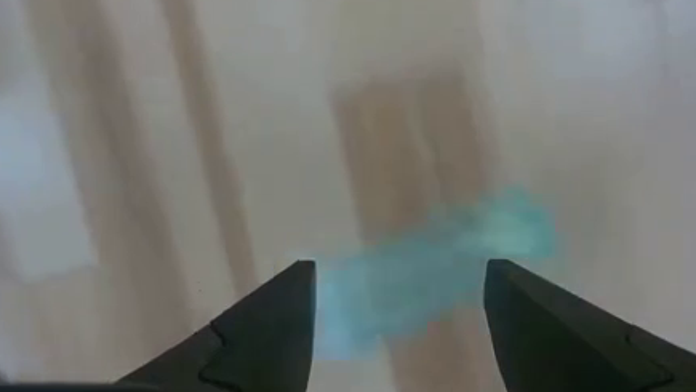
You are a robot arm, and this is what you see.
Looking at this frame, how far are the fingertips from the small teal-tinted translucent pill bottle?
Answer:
The distance separating the small teal-tinted translucent pill bottle from the fingertips is 1.9 inches.
